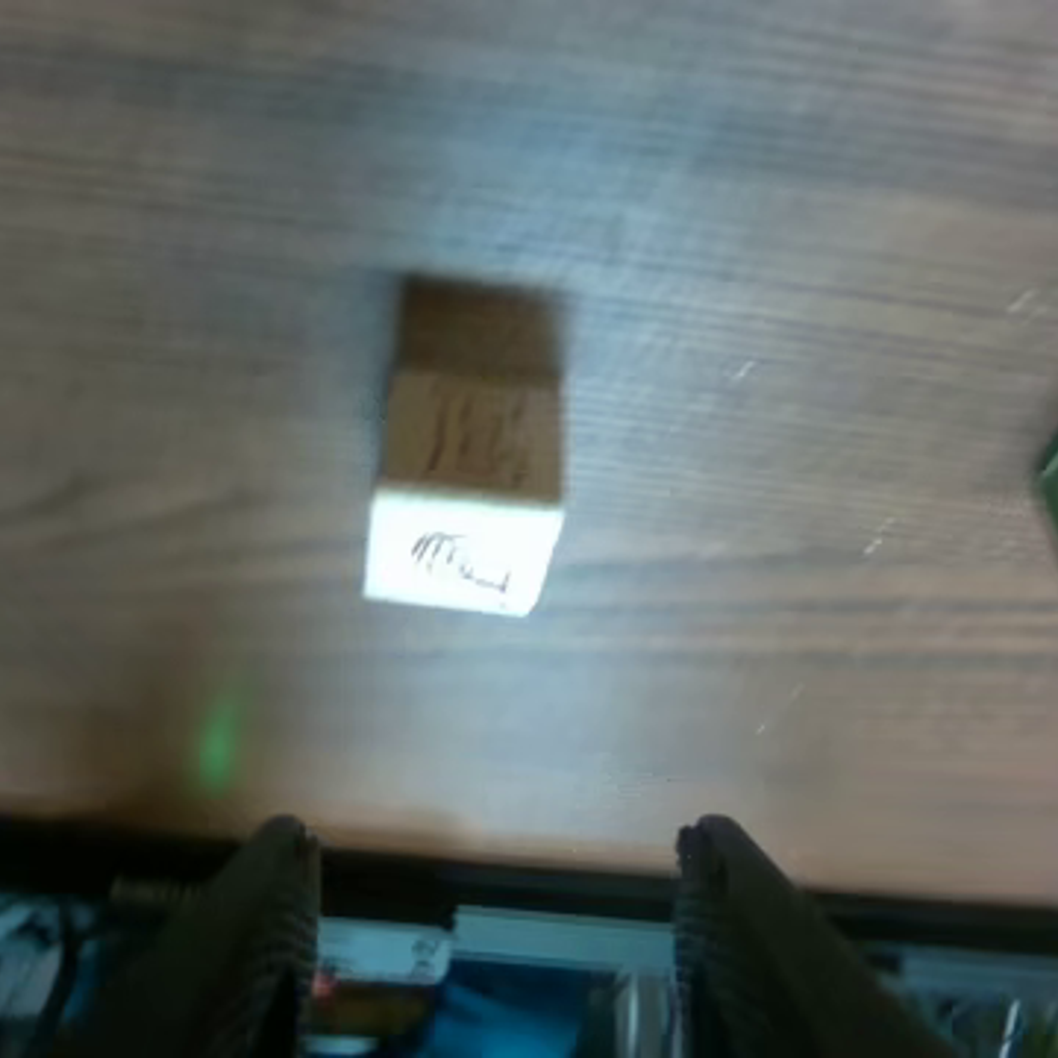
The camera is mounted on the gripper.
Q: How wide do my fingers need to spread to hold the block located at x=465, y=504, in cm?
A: 2.8 cm
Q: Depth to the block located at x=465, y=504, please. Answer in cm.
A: 15.0 cm
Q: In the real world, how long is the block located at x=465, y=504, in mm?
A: 40 mm
